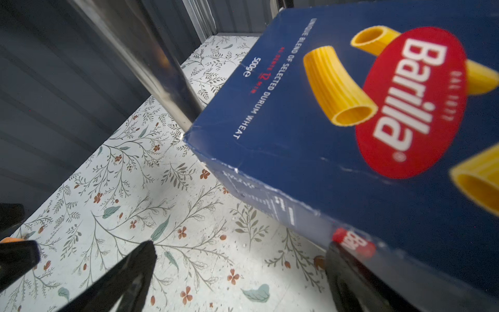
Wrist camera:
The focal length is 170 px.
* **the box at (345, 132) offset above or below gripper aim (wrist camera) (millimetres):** up by 58
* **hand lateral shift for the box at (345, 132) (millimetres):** right by 51
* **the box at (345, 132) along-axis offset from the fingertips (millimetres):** 19
